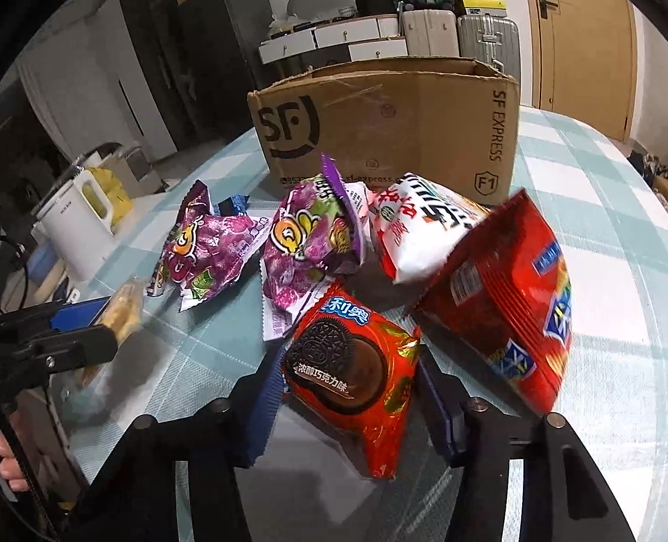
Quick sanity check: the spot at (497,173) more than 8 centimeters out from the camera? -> Yes.
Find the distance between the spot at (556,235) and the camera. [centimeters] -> Around 15.5 centimeters.
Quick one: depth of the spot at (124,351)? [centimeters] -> Around 17.7 centimeters.
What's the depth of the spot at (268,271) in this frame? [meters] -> Around 0.147 meters.
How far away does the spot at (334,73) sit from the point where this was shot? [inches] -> Around 10.6 inches.
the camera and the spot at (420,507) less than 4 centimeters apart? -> No.
